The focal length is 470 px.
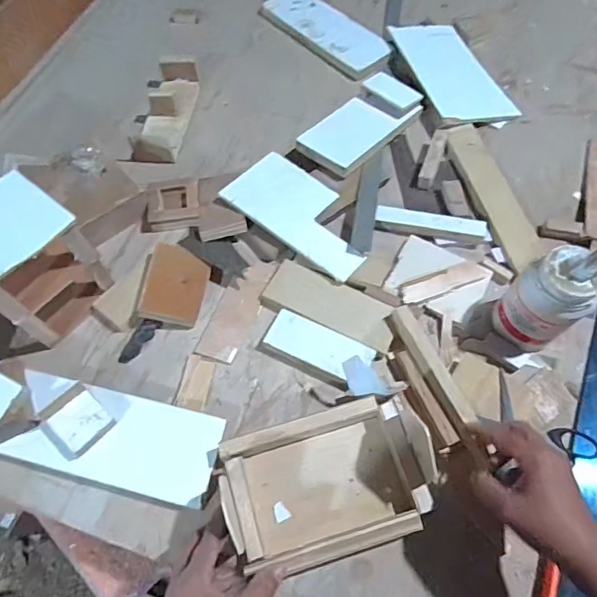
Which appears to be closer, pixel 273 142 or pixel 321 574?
pixel 321 574

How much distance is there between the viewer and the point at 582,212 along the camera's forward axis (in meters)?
0.665

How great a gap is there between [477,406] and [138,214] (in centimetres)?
52.7

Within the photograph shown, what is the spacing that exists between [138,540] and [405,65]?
0.820 m

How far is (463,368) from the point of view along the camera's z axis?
545 millimetres

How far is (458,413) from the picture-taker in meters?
0.508

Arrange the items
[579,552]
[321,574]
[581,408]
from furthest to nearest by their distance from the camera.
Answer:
[581,408], [321,574], [579,552]

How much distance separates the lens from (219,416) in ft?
1.789

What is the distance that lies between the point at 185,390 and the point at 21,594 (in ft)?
3.151

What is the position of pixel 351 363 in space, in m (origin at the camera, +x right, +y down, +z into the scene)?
(0.058, 0.071, 0.511)

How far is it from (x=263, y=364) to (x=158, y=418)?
5.41 inches

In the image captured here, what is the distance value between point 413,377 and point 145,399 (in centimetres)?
31.3

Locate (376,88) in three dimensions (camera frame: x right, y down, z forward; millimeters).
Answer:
(125, -338, 752)

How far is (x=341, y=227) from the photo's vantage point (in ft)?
2.201

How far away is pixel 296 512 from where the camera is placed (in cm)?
48.6

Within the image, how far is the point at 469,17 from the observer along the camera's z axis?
0.934m

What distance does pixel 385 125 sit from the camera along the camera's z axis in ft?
2.394

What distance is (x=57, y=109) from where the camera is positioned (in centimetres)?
80.1

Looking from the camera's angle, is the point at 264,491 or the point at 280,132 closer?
the point at 264,491

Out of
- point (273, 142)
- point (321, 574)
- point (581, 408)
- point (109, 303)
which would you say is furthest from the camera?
point (273, 142)

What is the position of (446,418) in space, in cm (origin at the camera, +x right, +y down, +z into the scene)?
(16.3, 13.2, 51.5)

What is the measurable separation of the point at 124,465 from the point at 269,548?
179 millimetres

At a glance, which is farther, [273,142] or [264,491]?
[273,142]
